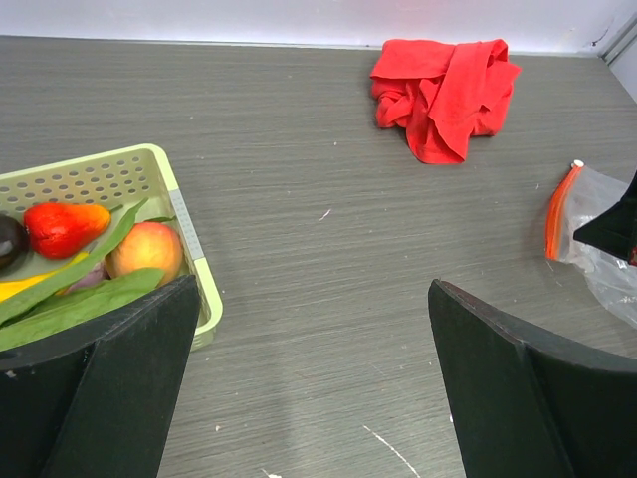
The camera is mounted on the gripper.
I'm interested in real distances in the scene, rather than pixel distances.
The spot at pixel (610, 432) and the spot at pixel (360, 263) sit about 16.3 inches from each other.
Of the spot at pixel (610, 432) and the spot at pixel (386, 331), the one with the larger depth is the spot at pixel (386, 331).
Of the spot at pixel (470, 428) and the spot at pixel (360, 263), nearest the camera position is the spot at pixel (470, 428).
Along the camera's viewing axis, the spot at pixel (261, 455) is 14.1 inches out.
